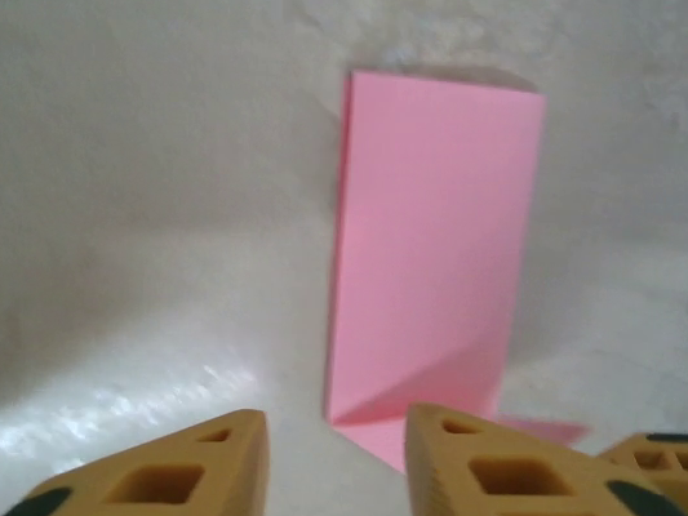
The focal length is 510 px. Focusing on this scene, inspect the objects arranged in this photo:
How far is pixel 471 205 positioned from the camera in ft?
0.589

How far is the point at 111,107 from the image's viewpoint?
0.305 ft

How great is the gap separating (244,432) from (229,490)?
0.014m

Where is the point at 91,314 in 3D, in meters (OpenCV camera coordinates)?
(-0.052, 0.011, 0.101)

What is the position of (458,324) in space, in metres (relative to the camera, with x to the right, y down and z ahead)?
(0.044, 0.025, 0.194)

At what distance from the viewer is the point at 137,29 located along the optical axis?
0.092 m

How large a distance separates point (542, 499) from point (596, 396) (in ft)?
0.994

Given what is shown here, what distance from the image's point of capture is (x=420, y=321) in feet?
0.582

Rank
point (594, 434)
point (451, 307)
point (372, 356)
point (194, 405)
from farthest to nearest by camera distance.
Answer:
point (594, 434) → point (451, 307) → point (372, 356) → point (194, 405)

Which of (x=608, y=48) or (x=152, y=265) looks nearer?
(x=152, y=265)

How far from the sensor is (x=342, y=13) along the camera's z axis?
122 millimetres

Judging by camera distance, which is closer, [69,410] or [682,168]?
[69,410]

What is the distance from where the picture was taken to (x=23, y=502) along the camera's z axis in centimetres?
6.2

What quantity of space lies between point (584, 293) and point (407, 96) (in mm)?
177

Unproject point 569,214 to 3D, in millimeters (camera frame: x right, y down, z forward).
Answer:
(104, -20, 233)

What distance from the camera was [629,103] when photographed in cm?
24.4

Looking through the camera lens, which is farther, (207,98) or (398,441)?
(398,441)

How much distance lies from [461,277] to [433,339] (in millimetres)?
25

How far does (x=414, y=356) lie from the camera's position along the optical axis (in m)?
0.181

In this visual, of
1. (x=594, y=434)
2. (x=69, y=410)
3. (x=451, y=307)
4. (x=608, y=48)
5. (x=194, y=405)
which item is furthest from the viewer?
(x=594, y=434)

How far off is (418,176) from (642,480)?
106mm

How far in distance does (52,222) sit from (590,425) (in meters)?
0.342

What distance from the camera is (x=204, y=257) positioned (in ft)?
0.376
